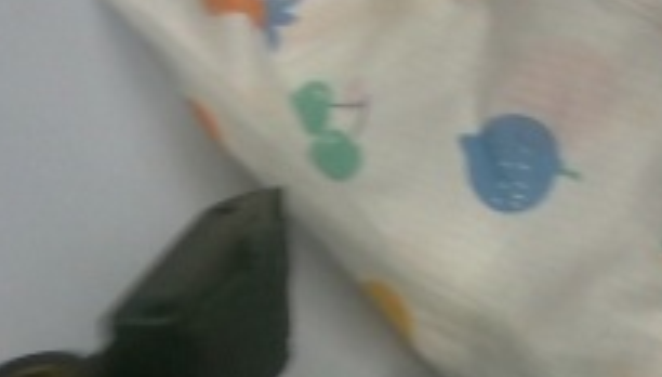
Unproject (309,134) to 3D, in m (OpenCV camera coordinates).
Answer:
(-0.005, -0.015, 0.200)

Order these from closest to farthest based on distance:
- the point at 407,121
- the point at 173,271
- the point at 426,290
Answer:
the point at 173,271 → the point at 426,290 → the point at 407,121

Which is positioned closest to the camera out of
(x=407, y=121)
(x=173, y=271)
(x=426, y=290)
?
(x=173, y=271)

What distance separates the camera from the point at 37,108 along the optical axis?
0.684 feet

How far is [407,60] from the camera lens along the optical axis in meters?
0.21

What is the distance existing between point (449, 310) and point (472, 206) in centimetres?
3.0

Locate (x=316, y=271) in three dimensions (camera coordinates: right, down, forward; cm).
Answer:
(-0.3, 2.1, 18.3)

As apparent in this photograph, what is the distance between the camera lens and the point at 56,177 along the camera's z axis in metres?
0.20

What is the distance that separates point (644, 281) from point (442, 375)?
0.06m

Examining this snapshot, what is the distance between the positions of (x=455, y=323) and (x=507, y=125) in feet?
0.20

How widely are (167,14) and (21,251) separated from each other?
80 mm

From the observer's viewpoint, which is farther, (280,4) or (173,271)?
(280,4)

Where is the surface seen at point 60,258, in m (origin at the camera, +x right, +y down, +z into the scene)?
(-0.067, 0.018, 0.189)

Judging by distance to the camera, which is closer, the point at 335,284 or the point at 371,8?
the point at 335,284

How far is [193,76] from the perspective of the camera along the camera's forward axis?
0.21 m

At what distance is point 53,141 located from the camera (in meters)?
0.20

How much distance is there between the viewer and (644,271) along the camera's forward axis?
0.582 ft

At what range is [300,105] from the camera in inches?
8.03

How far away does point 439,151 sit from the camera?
0.642 feet

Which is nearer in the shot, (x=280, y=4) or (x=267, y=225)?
(x=267, y=225)

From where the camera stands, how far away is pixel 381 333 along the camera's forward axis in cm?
17.5

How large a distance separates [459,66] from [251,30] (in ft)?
0.20
